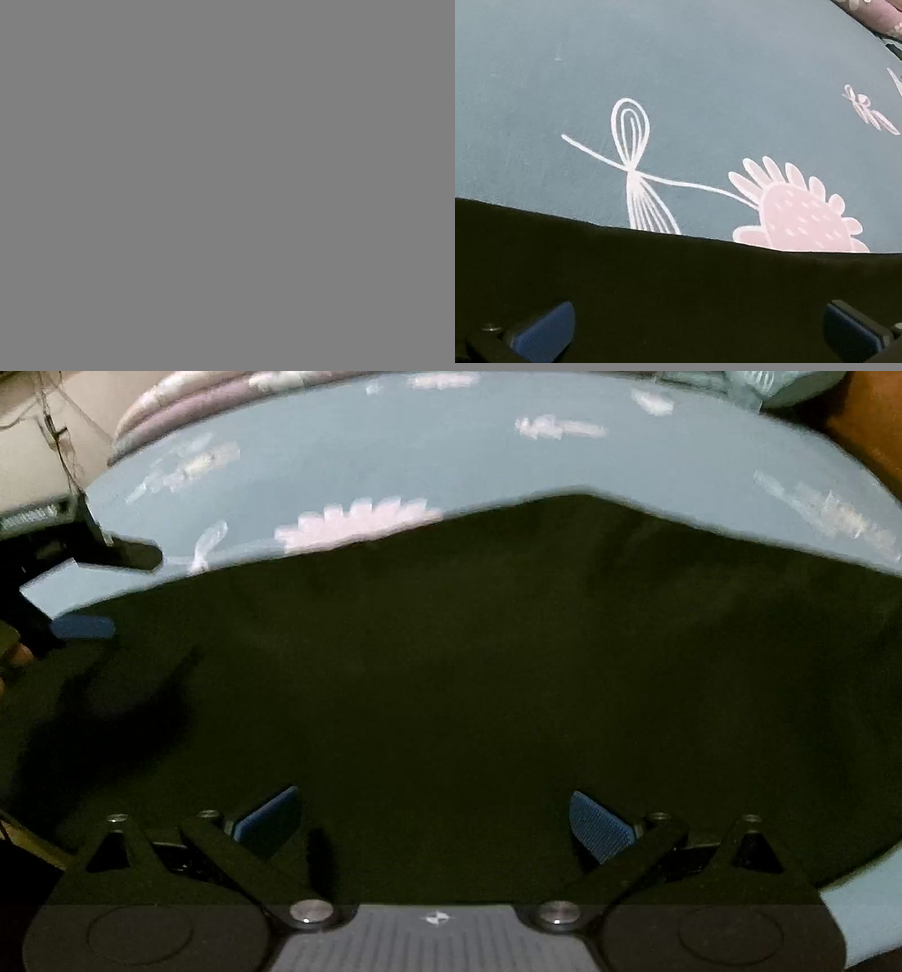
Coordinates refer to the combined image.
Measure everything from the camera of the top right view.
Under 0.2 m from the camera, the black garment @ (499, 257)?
yes

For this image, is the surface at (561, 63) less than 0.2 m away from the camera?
no

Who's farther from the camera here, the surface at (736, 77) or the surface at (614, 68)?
the surface at (736, 77)

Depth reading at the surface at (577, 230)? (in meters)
~0.17 m

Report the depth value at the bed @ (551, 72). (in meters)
~0.25 m

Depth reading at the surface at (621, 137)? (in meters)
~0.24 m

